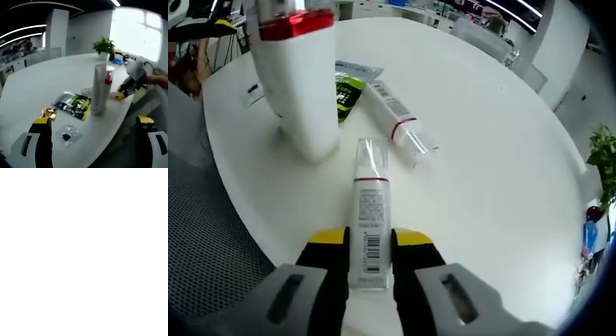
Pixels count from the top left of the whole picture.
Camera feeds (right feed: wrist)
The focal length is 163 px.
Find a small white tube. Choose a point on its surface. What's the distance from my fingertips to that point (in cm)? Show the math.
Where the fingertips would meet: pixel (385, 222), depth ≈ 12.8 cm
Small white tube: pixel (371, 215), depth ≈ 10.2 cm
Forward = object depth − fingertip depth = 10.2 − 12.8 = -2.6 cm
Right of the fingertips ≈ -1.2 cm
Down from the fingertips ≈ -1.7 cm
Total distance = √(forward² + right² + down²) = √((-2.6)² + (-1.2)² + (-1.7)²) = 3.3 cm
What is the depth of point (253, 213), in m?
0.115
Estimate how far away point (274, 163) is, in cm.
14.6
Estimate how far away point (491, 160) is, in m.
0.181
